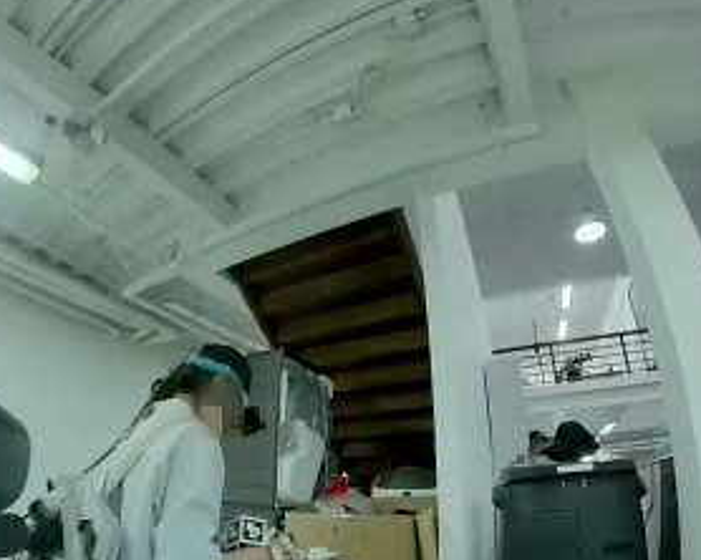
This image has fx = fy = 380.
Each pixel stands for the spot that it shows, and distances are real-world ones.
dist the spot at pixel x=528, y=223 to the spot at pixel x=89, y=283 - 220.3 in.
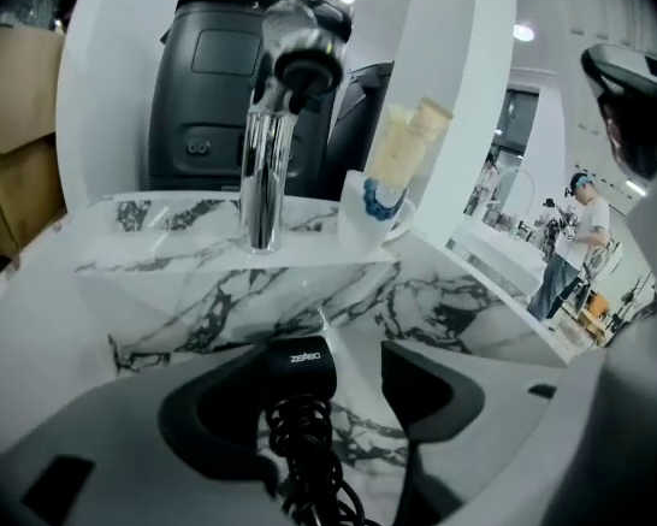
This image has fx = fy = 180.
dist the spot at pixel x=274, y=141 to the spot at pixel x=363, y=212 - 4.5 in.
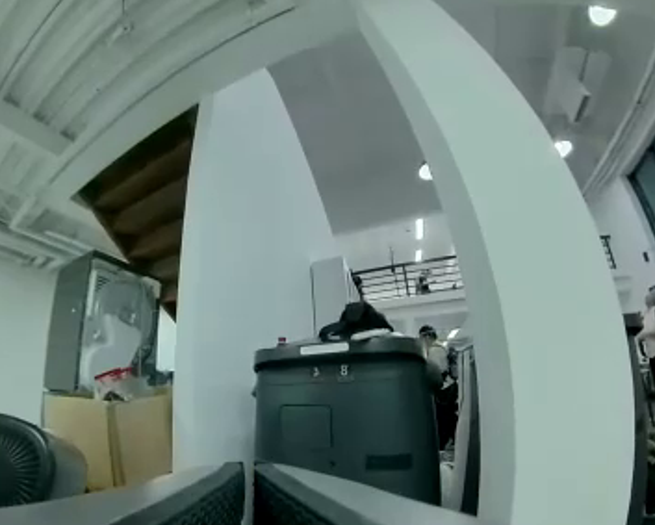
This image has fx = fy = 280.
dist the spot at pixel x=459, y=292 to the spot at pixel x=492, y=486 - 230.1 in.
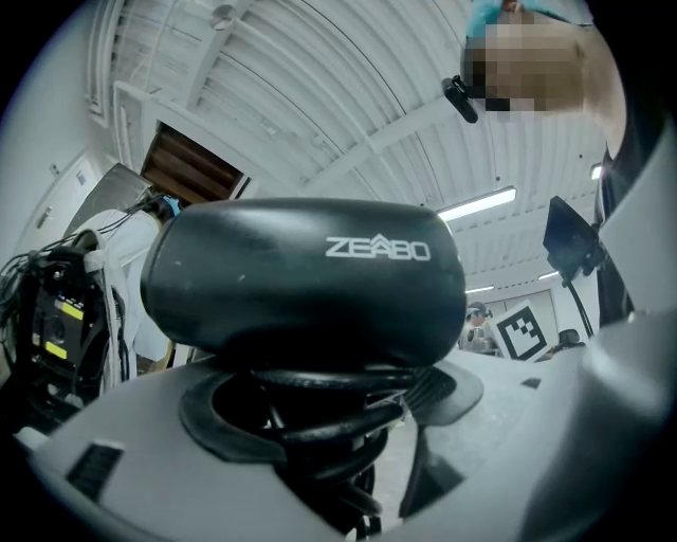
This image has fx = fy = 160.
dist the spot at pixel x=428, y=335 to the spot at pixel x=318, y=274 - 2.2 in.
